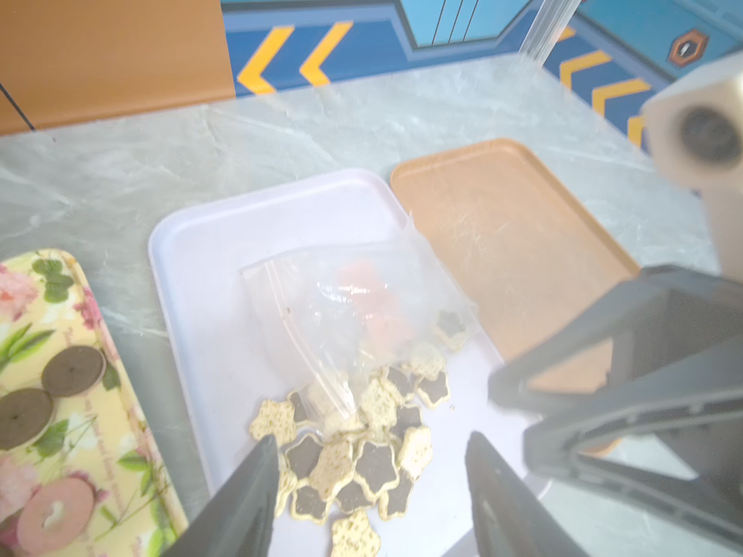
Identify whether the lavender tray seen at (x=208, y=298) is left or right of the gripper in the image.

left

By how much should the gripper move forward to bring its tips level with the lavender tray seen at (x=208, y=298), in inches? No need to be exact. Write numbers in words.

six inches

